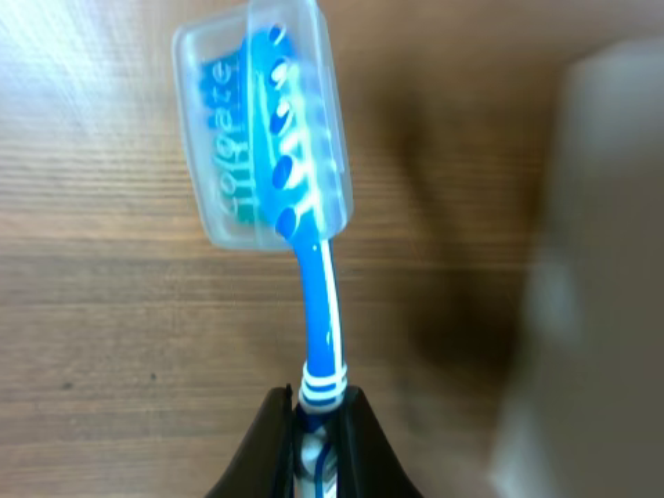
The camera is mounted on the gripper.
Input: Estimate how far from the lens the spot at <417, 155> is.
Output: About 140 millimeters.
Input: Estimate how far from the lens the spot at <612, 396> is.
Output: About 181 millimeters.
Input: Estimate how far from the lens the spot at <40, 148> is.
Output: About 132 millimeters.
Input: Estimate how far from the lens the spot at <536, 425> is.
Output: About 184 millimeters.
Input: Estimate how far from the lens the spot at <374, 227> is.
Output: About 147 millimeters.
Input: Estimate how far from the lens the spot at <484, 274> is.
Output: About 157 millimeters.
